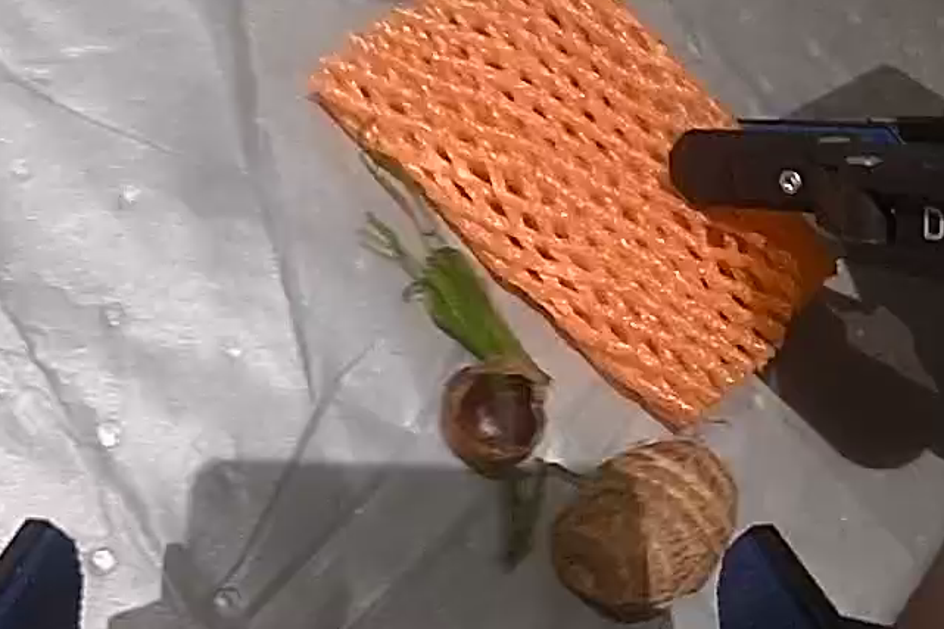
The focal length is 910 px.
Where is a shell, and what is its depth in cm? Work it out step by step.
Position in the image: (647, 529)
Edges: (592, 603), (708, 448)
Apparent span = sqrt((708 - 592)^2 + (603 - 448)^2) = 194 px
Actual span: about 4.1 cm
Depth = focal length * actual span / apparent span = 910 * 4.1 / 194 = 19.2 cm
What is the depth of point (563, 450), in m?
0.206
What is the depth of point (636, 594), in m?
0.177
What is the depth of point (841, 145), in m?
0.161
